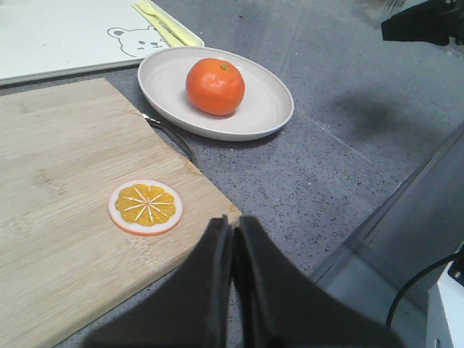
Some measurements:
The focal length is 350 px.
Prompt: With the gripper camera view in mind, would the orange located at (x=214, y=83) be narrower than 30 mm?
Response: No.

Prompt: To get to the cutting board located at (x=75, y=141) in this view, which way must the plate located at (x=266, y=108) slide, left or right?
Response: left

Prompt: Along the horizontal axis of the image, is the cutting board located at (x=75, y=141) left or right of the orange located at (x=214, y=83)?
Response: left

Prompt: To put the orange located at (x=214, y=83) at the cutting board located at (x=75, y=141), which way in the frame must it move? Answer with up or down.
Response: down

